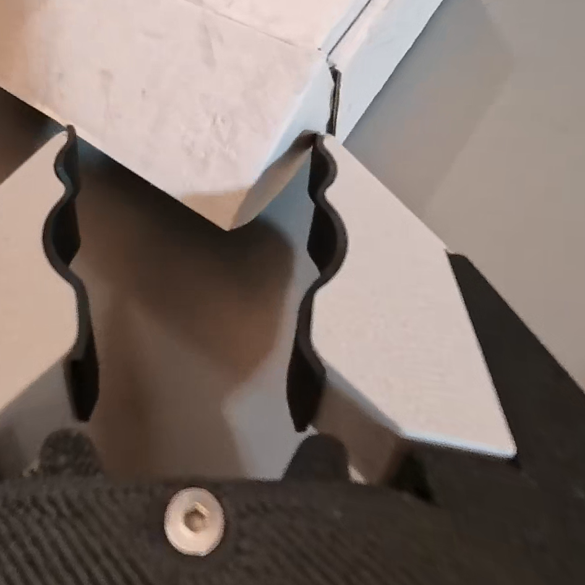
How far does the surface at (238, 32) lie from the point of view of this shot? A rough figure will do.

Roughly 13 cm from the viewpoint.

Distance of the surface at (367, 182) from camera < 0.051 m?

No

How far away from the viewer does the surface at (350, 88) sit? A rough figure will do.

About 15 cm.

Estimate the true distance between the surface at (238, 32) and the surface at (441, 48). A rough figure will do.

It's about 10 cm.

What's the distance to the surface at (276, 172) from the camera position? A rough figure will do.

The surface at (276, 172) sits about 14 cm away.

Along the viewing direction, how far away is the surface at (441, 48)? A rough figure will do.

19 cm or so.

